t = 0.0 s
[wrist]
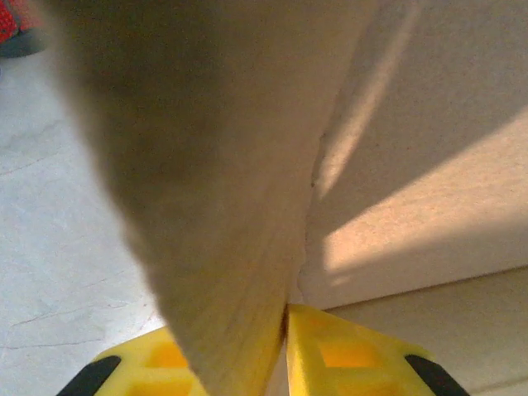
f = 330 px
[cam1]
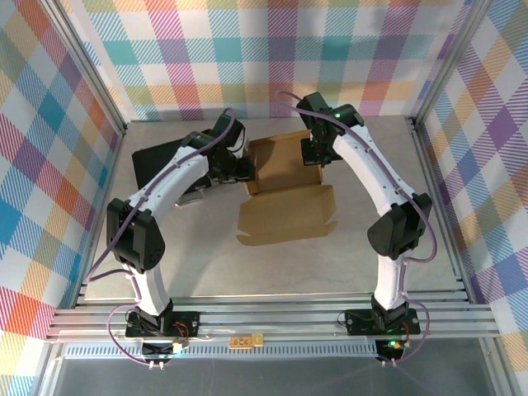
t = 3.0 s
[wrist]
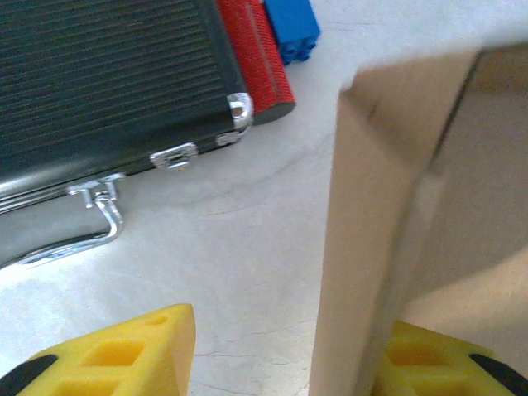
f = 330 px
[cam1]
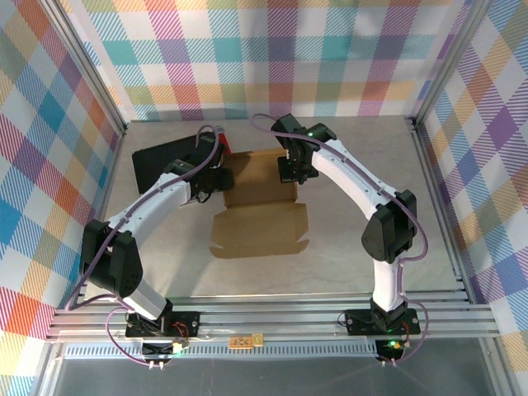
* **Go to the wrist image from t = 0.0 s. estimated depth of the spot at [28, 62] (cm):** 19.6
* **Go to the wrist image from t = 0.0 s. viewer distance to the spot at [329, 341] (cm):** 7.1
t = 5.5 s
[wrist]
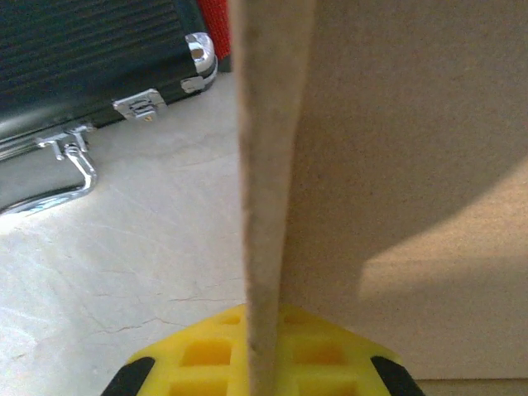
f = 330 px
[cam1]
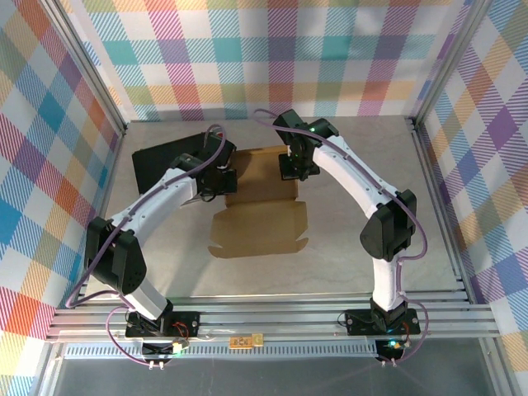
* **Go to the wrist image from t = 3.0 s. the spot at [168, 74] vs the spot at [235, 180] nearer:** spot at [168, 74]
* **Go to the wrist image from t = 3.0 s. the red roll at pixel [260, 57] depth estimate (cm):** 21.4
